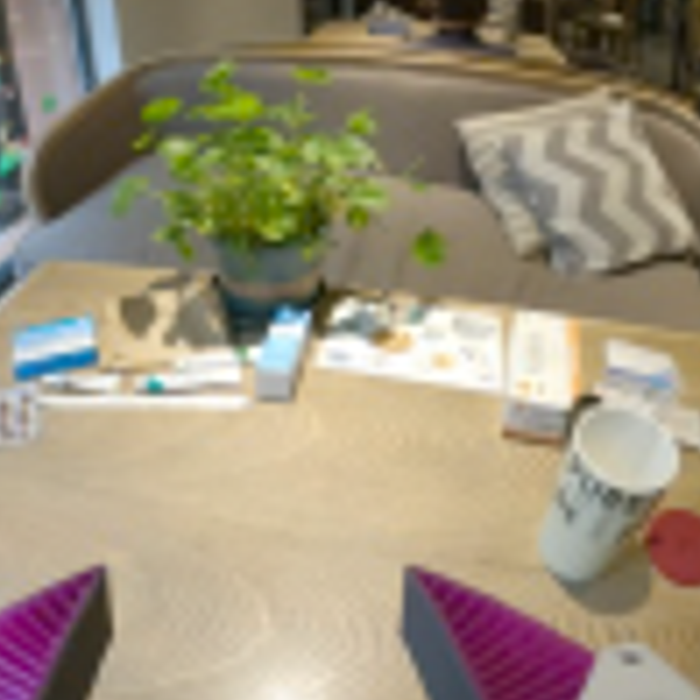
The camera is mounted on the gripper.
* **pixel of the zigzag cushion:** 576,180
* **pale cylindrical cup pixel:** 604,498
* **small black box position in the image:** no small black box in this image
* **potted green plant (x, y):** 265,194
